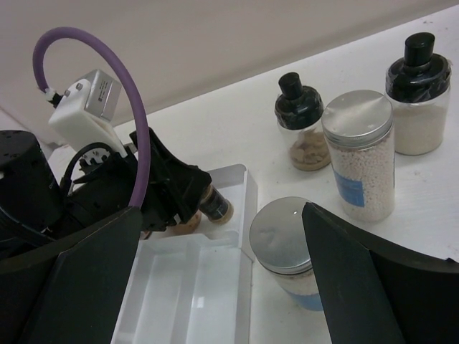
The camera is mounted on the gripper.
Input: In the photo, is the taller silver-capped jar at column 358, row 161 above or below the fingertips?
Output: above
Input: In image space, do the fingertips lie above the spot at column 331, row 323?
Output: yes
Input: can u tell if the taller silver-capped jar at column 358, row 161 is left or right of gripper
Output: right
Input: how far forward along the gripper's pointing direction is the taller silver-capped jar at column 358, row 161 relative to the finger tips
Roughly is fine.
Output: 0.09m
